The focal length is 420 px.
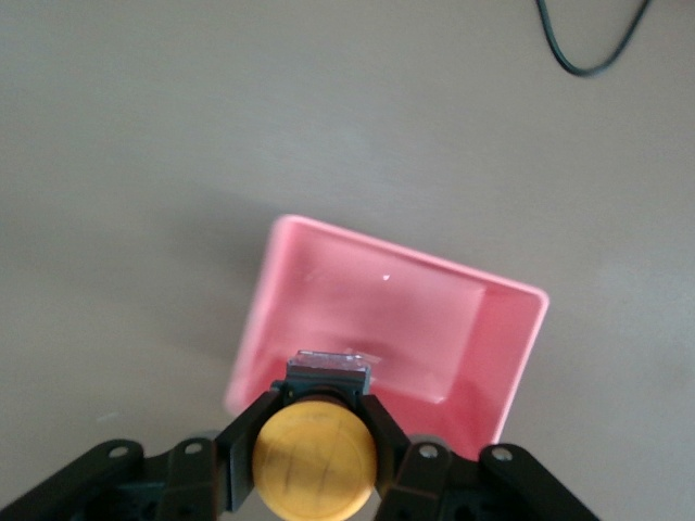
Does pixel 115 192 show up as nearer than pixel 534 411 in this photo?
Yes

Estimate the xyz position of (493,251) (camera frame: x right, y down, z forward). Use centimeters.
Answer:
(9.6, -0.7, 28.1)

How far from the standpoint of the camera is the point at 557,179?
0.906 feet

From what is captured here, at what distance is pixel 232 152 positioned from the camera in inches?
10.66

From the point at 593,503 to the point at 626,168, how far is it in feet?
0.791

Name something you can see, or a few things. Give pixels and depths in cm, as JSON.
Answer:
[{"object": "yellow cap", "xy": [315, 461], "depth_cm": 12.8}, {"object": "tray", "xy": [500, 358], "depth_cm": 24.4}]

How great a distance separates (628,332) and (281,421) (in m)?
0.268

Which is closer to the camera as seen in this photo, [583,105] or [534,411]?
[583,105]

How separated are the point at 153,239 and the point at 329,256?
11.7cm

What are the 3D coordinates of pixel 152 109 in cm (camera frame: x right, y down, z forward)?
(-12.6, -9.8, 26.7)

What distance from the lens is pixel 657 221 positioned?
0.921 ft

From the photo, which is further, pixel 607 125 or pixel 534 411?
pixel 534 411

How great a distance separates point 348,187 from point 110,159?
0.155 meters

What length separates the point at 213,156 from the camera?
27.1cm

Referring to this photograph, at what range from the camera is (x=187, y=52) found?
0.862 ft

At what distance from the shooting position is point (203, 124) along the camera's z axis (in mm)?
268

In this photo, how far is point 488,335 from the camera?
26.4 cm

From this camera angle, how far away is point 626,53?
0.267 m
